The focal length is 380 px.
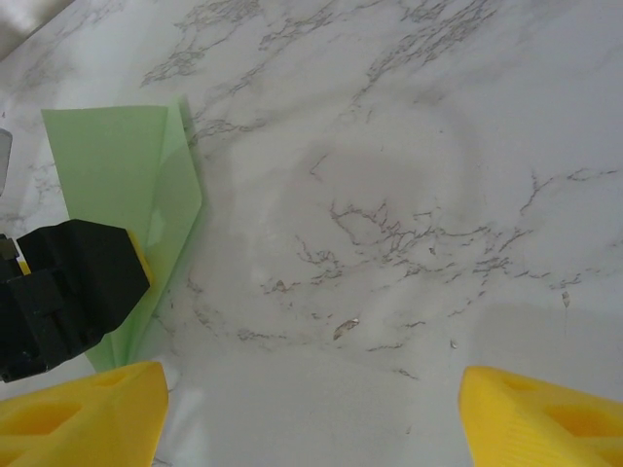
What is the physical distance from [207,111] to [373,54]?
0.119 metres

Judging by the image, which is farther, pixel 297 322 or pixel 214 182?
pixel 214 182

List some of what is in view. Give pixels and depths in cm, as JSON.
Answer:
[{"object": "marble table", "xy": [419, 175], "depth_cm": 18.4}]

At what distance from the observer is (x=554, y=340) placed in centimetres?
14.4

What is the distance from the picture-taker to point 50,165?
0.346 metres

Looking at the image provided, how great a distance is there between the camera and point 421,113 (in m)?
0.191

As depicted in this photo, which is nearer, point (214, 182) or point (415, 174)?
point (415, 174)

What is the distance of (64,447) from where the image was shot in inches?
2.29

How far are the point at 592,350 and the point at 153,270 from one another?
0.236 m

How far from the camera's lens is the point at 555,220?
153 mm

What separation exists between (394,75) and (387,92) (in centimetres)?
1.0

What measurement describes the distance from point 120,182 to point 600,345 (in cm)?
28.0

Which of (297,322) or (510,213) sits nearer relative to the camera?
(510,213)

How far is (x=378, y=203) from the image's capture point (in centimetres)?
19.0

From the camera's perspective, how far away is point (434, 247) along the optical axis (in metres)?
0.172

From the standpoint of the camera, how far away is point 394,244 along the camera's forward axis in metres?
0.181

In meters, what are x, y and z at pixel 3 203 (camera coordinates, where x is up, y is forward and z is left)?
(0.032, 0.370, 0.300)

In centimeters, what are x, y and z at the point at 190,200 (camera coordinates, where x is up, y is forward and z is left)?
(2.4, 25.1, 7.9)
